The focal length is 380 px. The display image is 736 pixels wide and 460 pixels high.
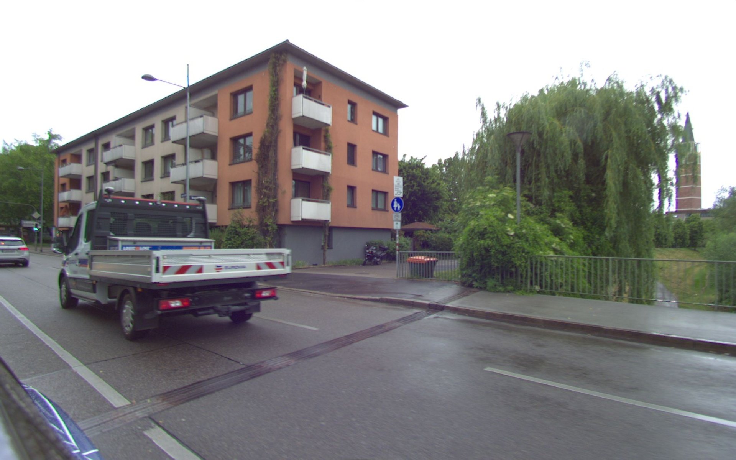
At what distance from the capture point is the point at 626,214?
13.0 m

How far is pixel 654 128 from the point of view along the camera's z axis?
13415 millimetres

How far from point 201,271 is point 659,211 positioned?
14.2 meters

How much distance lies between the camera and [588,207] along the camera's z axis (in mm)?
13393

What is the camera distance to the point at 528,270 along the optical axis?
10206 millimetres

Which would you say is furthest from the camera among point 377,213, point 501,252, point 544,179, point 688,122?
point 377,213

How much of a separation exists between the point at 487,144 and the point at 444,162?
202 ft

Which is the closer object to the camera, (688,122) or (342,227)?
(688,122)

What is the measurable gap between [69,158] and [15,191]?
31.9 meters

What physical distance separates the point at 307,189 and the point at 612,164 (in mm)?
15893

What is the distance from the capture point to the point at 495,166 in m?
13.2

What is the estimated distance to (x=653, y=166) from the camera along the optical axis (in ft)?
42.7

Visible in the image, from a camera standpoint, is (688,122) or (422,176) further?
(422,176)

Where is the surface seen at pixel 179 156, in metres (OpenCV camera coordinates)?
(-13.44, -5.15, 28.06)

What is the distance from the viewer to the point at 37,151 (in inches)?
2253

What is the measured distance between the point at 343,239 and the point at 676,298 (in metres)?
18.7

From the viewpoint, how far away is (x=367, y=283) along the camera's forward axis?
13.6 m

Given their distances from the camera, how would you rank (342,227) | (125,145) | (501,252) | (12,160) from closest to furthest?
(501,252) → (342,227) → (125,145) → (12,160)

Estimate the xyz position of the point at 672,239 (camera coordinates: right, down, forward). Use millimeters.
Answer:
(10057, 331, 12415)

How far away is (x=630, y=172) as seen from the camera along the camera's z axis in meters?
13.1

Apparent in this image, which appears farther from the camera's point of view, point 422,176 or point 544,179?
point 422,176

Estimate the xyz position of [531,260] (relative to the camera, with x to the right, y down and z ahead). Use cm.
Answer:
(451, 82, 1018)

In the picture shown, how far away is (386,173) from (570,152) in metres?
17.3
